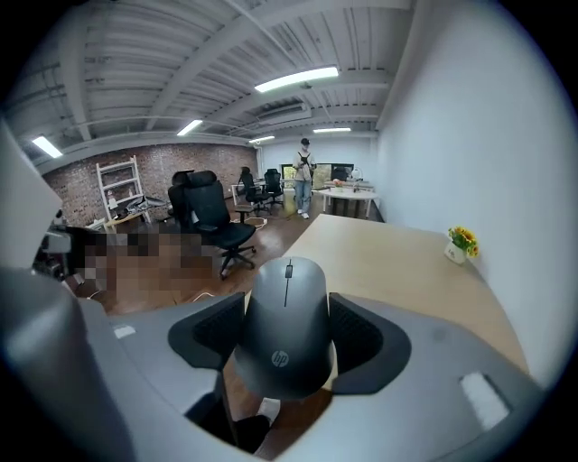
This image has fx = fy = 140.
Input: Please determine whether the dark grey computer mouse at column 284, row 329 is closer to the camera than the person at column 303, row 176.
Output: Yes
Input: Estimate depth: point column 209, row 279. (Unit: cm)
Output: Estimated at 149.8 cm.
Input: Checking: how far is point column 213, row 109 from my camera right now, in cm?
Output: It's 303.6 cm away.
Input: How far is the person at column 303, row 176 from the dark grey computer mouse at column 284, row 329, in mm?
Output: My estimate is 3273 mm.
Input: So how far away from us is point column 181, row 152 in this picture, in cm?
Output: Looks like 387.9 cm.
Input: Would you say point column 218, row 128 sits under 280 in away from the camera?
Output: Yes
